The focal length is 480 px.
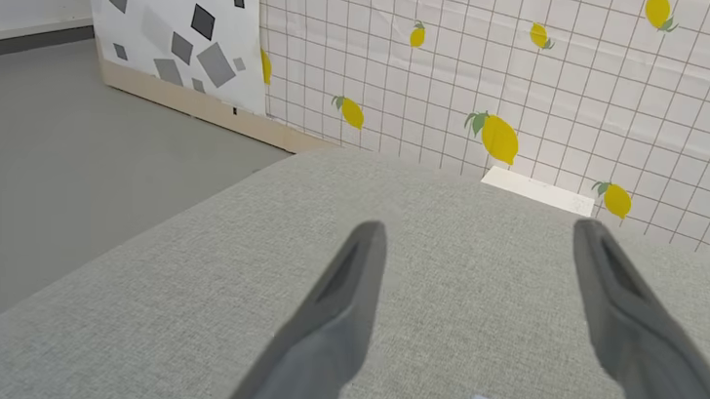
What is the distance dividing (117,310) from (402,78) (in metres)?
0.790

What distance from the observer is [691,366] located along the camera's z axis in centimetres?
5.8

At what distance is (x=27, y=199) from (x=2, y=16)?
0.908 m

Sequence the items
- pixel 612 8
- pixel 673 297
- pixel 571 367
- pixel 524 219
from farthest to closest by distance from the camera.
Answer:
pixel 612 8 → pixel 524 219 → pixel 673 297 → pixel 571 367

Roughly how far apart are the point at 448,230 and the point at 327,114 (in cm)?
80.5

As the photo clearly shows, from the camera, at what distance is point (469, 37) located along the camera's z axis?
2.861 ft

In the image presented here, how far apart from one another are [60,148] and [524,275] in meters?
1.189

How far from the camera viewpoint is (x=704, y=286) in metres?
0.315

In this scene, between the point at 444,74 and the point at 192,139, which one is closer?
the point at 444,74

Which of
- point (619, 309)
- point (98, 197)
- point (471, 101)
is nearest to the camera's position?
point (619, 309)

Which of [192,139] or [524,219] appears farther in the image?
[192,139]

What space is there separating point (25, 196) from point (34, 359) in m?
0.914

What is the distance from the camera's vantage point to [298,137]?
1.196 m

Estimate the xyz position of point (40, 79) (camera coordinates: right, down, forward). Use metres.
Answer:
(-0.881, -0.343, 1.544)

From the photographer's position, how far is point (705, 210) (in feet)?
2.503

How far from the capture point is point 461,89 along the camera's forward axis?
92.5cm

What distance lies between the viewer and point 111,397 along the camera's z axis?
0.244 meters

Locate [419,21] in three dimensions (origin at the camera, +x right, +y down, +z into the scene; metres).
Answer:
(0.124, -0.344, 0.914)

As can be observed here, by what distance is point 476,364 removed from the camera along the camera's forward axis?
249mm

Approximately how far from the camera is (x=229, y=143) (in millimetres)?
1271

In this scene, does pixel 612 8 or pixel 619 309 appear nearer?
pixel 619 309

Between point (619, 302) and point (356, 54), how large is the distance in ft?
3.284

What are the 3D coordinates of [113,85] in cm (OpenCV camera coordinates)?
(-65.3, -31.6, 146.9)
